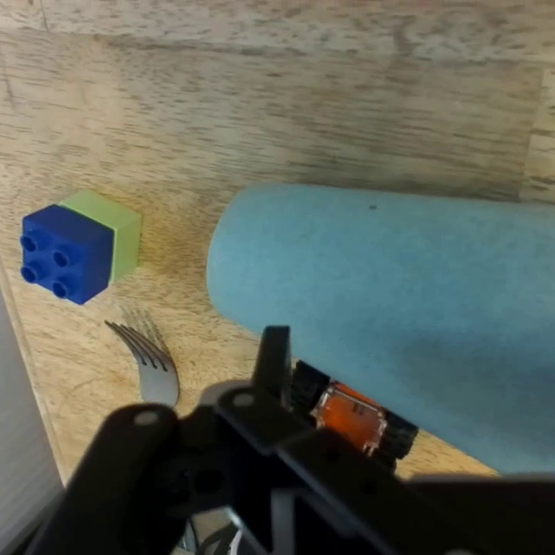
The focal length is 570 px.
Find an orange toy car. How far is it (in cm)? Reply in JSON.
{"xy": [352, 420], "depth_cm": 21.7}
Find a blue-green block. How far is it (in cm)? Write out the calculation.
Location: (71, 251)
Endpoints: (22, 219), (132, 271)
Apparent size = √((132 − 22)² + (271 − 219)²) = 122 px
Real size ≈ 5.3 cm
Distance = focal length × real size / apparent size = 570 × 5.3 / 122 = 24.8 cm
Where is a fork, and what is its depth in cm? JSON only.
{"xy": [158, 377], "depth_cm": 30.6}
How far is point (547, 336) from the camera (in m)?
0.130
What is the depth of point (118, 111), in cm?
23.8
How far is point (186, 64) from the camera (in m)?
0.217
